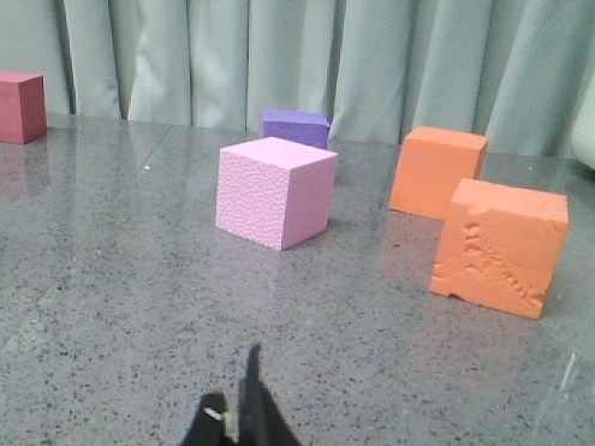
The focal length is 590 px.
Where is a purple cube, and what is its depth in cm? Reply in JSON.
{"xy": [303, 126], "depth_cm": 52.4}
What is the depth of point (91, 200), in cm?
47.7
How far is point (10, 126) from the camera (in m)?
0.599
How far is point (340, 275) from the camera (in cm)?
38.3
